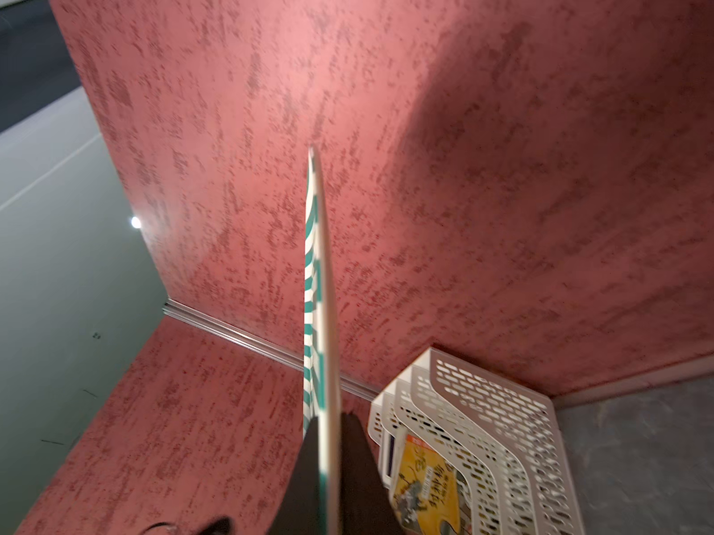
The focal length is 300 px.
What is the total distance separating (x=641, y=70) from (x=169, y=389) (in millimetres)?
1011

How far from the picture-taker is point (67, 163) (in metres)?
1.519

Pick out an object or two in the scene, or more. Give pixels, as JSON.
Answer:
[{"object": "plate", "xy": [321, 297]}]

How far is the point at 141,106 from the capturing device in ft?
1.234

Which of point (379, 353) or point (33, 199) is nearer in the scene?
point (379, 353)

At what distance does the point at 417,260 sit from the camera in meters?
0.473

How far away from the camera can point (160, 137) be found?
1.337ft

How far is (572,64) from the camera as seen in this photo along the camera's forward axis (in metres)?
0.262

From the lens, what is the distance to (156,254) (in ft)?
2.197

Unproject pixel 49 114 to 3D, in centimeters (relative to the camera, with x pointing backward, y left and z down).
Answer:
(-135.4, 154.3, -71.7)

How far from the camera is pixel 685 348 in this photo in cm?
48.4

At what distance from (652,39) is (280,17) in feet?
0.987

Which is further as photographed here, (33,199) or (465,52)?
(33,199)

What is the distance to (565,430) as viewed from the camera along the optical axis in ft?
2.025

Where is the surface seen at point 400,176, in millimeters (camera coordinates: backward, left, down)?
(-371, -51, -104)

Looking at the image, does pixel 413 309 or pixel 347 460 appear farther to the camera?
pixel 413 309

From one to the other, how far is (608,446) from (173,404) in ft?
3.052

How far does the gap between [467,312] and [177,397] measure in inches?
29.80
